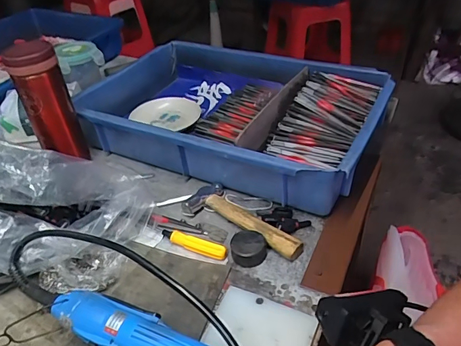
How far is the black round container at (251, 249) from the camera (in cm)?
44.8
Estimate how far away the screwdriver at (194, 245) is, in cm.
46.5
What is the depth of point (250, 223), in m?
0.470
